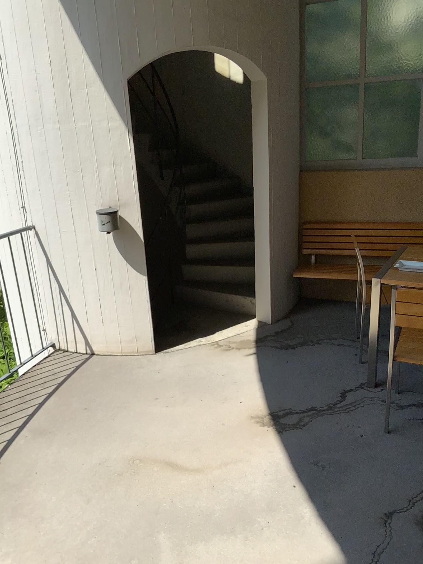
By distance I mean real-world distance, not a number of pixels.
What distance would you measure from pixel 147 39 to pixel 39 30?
0.71 meters

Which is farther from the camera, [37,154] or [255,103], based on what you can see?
[255,103]

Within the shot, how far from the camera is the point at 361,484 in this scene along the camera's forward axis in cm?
219

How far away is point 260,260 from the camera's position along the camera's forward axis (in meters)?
3.97

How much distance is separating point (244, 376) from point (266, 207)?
1.42m

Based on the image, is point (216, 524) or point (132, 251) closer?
point (216, 524)

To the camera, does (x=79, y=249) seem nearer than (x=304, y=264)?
Yes

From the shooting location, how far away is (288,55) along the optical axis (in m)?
3.85

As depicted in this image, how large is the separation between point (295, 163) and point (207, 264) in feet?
4.49

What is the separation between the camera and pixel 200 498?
2168 millimetres

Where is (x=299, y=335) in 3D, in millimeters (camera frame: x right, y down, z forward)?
(731, 485, 3852)

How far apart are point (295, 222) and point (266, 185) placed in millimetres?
758

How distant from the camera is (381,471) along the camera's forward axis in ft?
7.43

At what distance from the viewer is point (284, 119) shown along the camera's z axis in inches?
154

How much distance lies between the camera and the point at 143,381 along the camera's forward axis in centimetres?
325

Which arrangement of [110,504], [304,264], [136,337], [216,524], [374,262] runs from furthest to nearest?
1. [304,264]
2. [374,262]
3. [136,337]
4. [110,504]
5. [216,524]

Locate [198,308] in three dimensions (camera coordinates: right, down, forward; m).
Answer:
(-0.12, 0.32, 4.54)

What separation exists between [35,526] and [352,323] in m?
2.84

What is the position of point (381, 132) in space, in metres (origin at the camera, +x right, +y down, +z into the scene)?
(1.54, -1.30, 4.25)

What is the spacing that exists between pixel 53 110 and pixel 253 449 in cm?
255

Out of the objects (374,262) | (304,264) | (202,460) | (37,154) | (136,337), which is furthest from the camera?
(304,264)

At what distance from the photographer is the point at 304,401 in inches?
114

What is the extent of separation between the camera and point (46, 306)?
3754 mm
